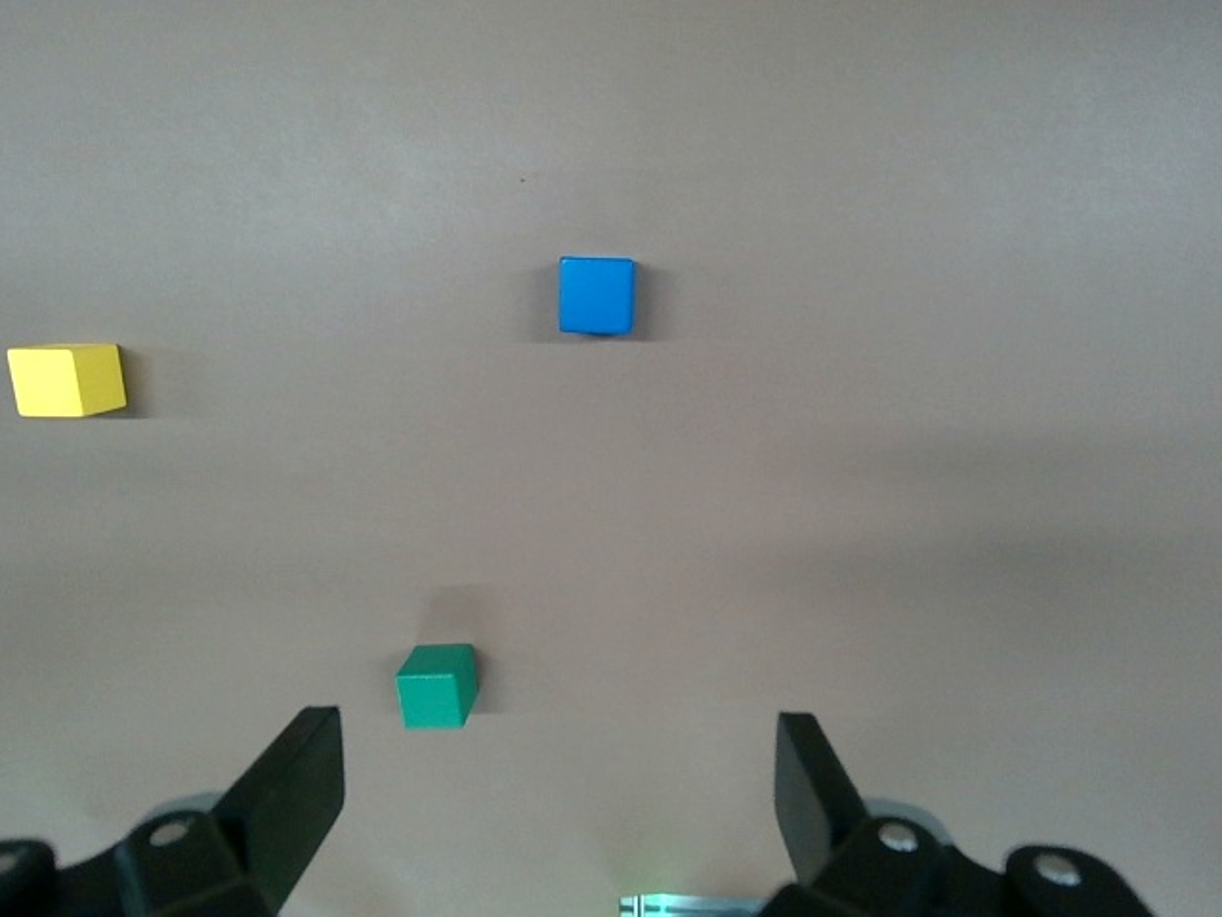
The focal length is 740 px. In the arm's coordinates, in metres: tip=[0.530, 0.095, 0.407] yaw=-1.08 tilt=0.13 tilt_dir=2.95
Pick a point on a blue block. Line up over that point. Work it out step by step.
Blue block: at (596, 285)
Where the gripper would land: (638, 424)
Error right in the picture ≈ -0.025 m
Error up in the picture ≈ 0.104 m
Picture right, in the arm's axes = (cos(yaw), sin(yaw)) = (cos(-1.08), sin(-1.08)) = (0.471, -0.882)
Picture up, in the arm's axes = (-sin(yaw), cos(yaw)) = (0.882, 0.471)
Move = error right × picture right + error up × picture up = -0.025 × (0.471, -0.882) + 0.104 × (0.882, 0.471) = (0.080, 0.071) m
Goal = tip + move = (0.530, 0.095) + (0.080, 0.071) = (0.610, 0.166) m
Distance to move = √(0.080² + 0.071²) = 0.107 m
Lined up already (within 0.02 m)? 0.107 ≥ 0.02, so no
